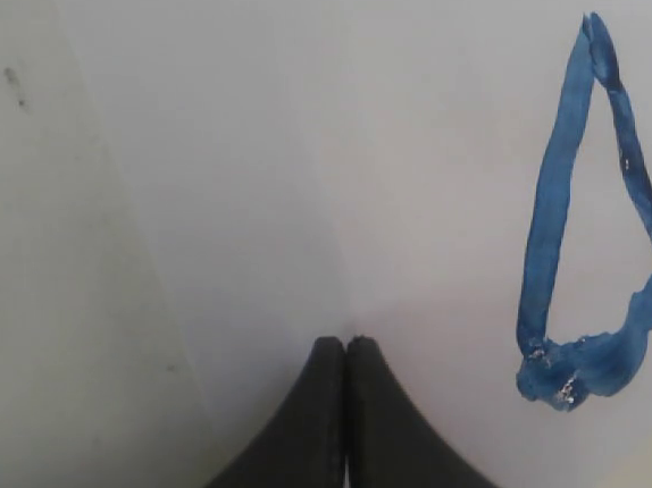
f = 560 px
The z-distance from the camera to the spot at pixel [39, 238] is 10.4 cm.
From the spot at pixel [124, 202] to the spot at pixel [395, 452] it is 7.1 cm.
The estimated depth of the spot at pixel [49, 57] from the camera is 10.7 cm.
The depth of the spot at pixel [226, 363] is 12.0 cm.
